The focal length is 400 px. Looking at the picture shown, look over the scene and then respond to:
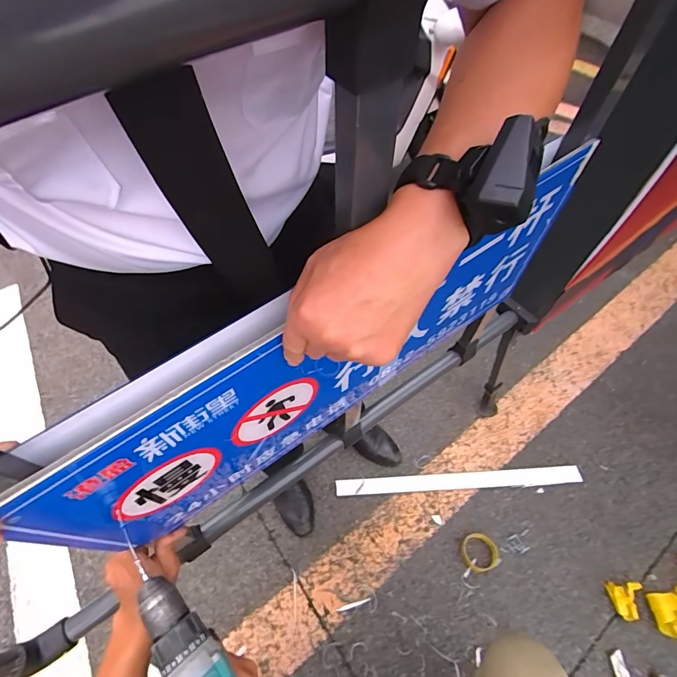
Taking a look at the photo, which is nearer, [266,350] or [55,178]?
[55,178]

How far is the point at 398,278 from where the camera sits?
27.5 centimetres

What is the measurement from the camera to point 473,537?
108.6cm

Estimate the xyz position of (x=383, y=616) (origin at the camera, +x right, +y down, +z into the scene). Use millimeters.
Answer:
(104, 668, 984)

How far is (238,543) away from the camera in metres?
1.087

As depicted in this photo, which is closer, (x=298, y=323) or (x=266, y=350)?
(x=298, y=323)

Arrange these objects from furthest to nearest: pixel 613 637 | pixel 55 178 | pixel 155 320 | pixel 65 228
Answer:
pixel 613 637 > pixel 155 320 > pixel 65 228 > pixel 55 178

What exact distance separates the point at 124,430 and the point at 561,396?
4.436 ft

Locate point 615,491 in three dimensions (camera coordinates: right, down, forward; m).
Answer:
(0.754, 0.416, 1.143)

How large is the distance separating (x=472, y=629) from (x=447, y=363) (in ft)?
2.074

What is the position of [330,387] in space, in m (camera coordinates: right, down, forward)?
(-0.012, 0.061, 0.503)

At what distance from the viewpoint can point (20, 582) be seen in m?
1.034

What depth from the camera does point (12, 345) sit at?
157.2 centimetres

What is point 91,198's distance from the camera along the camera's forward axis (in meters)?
0.268

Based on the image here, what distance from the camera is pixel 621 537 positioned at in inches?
43.69

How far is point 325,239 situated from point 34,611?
1.205 m

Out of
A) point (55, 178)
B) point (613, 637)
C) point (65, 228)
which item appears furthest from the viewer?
point (613, 637)

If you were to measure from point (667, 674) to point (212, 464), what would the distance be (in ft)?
3.681

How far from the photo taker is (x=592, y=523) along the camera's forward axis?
1.119 meters

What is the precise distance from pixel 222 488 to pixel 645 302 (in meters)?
1.598

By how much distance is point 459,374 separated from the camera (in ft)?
4.328

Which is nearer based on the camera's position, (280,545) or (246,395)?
(246,395)

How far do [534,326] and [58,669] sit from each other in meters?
1.369
